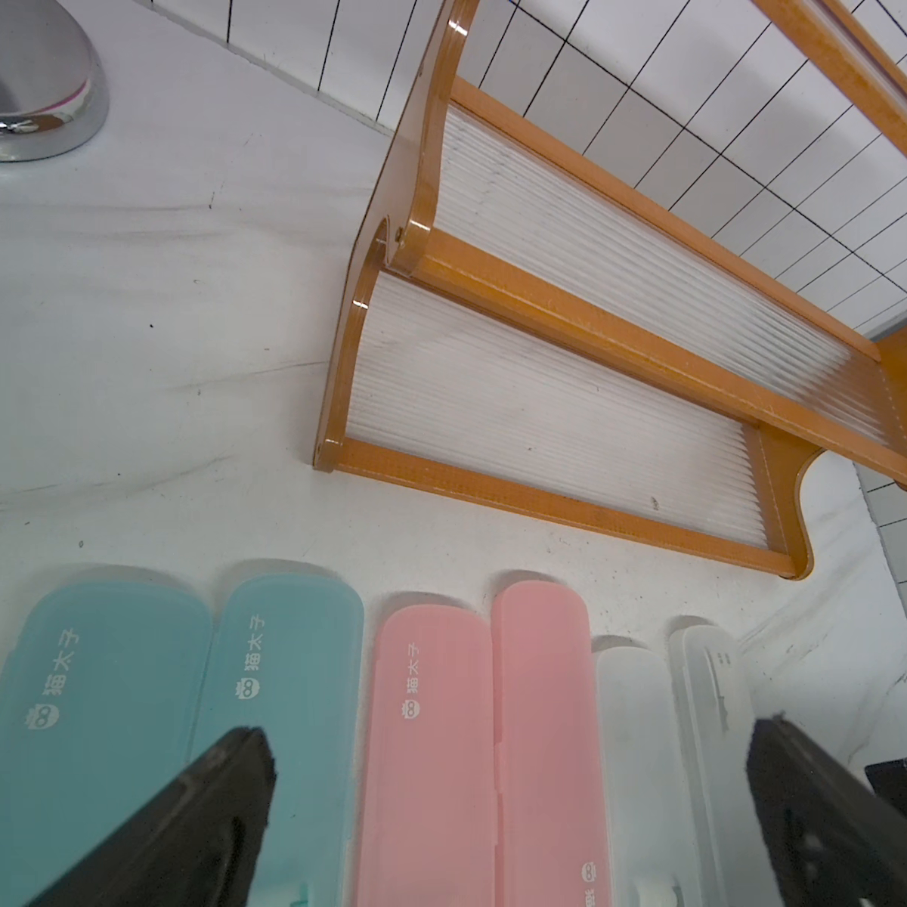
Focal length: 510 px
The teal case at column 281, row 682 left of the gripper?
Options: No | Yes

Yes

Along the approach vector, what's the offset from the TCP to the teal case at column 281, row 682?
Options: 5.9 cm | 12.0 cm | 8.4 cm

12.0 cm

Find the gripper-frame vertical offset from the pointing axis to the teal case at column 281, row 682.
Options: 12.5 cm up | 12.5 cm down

12.5 cm down

